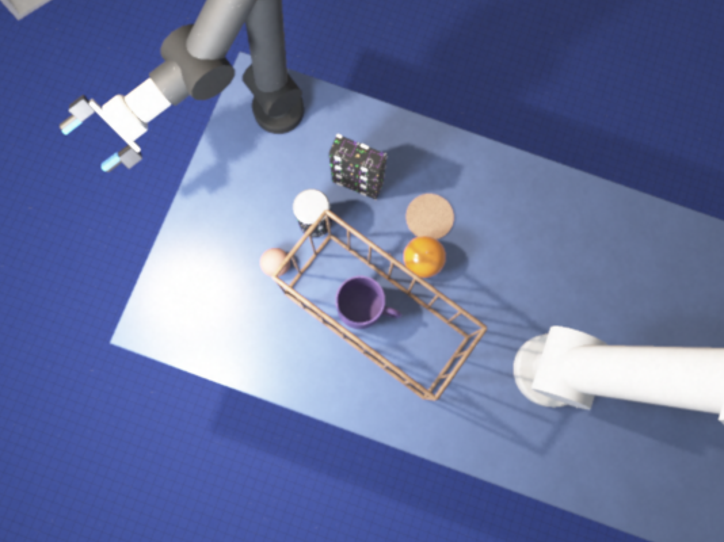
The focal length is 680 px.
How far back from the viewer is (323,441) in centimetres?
205.5

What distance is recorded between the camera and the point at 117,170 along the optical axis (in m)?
2.20

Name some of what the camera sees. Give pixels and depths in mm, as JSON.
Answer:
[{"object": "can", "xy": [311, 209], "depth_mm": 1235}, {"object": "box", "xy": [357, 167], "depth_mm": 1215}, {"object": "ball", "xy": [273, 260], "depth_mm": 1285}, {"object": "coaster", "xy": [430, 216], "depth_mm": 1356}]

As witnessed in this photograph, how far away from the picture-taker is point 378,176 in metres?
1.23

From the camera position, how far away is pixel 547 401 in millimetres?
1263

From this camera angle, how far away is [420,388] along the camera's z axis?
3.635 feet

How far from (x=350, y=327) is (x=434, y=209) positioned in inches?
11.38

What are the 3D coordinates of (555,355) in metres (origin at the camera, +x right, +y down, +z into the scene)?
(0.326, 0.143, 1.143)

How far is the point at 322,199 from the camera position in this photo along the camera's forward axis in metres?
1.24

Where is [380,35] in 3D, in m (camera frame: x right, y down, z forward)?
(0.062, -0.801, 2.290)

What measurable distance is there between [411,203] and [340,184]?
0.481 feet

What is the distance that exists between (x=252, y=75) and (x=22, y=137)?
1314 mm

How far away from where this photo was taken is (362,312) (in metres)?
1.32

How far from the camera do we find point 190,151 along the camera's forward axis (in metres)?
2.21

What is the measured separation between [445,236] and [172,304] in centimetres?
54.6
